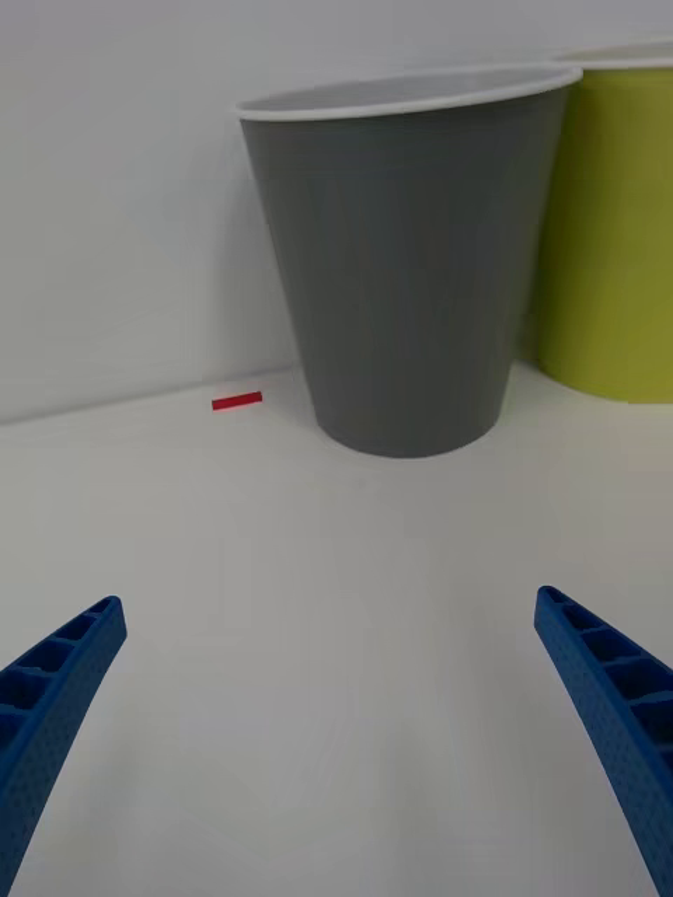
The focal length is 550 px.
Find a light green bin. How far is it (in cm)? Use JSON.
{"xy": [619, 237], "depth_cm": 36.9}
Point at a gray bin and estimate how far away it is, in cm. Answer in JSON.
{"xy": [405, 282], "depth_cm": 32.0}
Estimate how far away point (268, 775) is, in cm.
23.8
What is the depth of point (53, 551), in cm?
36.7
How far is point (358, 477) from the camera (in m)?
0.40
